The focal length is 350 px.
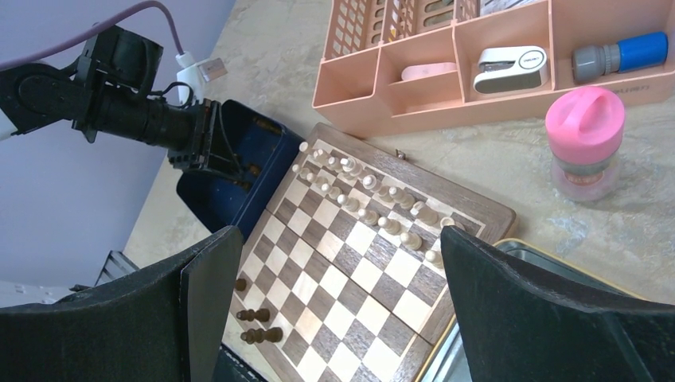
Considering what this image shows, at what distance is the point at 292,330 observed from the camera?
0.402m

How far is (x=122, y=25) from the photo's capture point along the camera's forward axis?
67.0 centimetres

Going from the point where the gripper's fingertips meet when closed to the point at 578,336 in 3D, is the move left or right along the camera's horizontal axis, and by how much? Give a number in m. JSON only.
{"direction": "right", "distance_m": 0.044}

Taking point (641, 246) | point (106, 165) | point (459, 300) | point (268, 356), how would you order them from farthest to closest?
point (106, 165) → point (268, 356) → point (641, 246) → point (459, 300)

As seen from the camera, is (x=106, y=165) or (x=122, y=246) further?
(x=122, y=246)

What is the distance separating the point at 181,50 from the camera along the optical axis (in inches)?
18.86

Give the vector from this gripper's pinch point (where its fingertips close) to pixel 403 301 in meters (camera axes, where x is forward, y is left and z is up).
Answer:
(0.190, -0.060, -0.088)

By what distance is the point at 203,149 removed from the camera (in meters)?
0.463

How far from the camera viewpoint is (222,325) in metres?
0.125

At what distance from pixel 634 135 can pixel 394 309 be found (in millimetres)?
265

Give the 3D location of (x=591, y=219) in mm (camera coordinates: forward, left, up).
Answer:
(296, -215, -19)

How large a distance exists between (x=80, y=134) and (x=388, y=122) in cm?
61.7

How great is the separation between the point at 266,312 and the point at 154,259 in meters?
0.352

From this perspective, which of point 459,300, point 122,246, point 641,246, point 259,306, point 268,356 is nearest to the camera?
point 459,300

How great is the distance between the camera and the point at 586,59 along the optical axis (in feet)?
1.000

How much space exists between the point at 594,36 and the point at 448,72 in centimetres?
12.7

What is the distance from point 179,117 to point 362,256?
292 mm

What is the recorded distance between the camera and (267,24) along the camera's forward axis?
687 millimetres

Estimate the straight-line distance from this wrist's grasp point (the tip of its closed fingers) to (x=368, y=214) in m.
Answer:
0.233

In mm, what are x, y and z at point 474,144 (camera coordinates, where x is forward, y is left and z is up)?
(376, -141, 57)

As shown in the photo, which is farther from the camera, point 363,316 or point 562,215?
point 363,316

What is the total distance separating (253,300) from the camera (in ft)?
1.481

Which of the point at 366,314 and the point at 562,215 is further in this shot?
the point at 366,314

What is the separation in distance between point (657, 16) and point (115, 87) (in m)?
0.527

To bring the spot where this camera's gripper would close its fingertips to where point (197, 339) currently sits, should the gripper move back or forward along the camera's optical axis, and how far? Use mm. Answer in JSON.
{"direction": "back", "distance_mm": 45}

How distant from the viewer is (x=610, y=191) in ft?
0.926

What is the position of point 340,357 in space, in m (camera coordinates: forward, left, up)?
(0.359, 0.004, -0.168)
